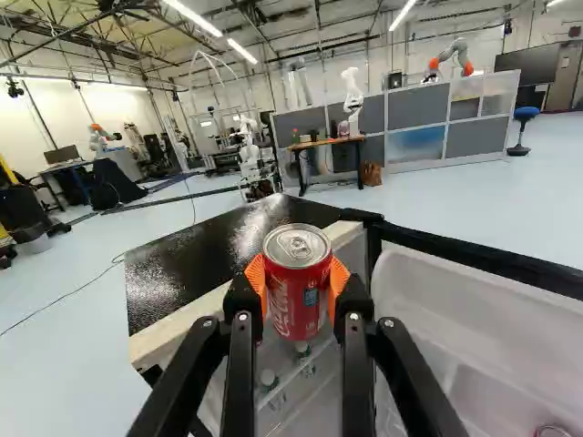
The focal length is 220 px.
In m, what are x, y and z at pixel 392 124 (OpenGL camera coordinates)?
(1.370, 1.593, -3.313)

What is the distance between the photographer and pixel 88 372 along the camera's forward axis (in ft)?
3.65

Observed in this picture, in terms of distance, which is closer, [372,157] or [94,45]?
[372,157]

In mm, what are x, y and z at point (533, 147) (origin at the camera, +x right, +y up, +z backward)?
(4184, 1484, -3845)

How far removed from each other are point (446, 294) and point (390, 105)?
355.6 centimetres

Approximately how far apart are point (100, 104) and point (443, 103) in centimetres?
829.5

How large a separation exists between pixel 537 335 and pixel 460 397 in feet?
0.69

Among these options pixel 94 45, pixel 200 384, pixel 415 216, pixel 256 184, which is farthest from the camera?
pixel 94 45

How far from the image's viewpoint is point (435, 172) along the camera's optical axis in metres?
3.36

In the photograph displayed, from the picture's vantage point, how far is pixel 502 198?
7.412 feet

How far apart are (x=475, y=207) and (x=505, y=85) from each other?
89.71 inches

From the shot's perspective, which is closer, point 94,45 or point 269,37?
point 94,45

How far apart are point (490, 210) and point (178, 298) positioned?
2636 millimetres

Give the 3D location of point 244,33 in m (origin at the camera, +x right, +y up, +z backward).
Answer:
(-1.789, 6.047, -6.601)

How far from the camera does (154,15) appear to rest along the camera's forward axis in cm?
465.9

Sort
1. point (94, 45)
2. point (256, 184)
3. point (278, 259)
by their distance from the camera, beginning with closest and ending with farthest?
point (278, 259) < point (256, 184) < point (94, 45)

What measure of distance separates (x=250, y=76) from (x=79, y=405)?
861.1 centimetres

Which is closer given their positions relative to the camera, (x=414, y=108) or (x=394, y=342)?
(x=394, y=342)

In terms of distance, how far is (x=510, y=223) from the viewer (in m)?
1.81

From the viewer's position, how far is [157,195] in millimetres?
4906

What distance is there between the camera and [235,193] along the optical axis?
3990 mm

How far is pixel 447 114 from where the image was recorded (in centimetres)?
320.1

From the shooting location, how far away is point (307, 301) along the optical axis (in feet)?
0.56
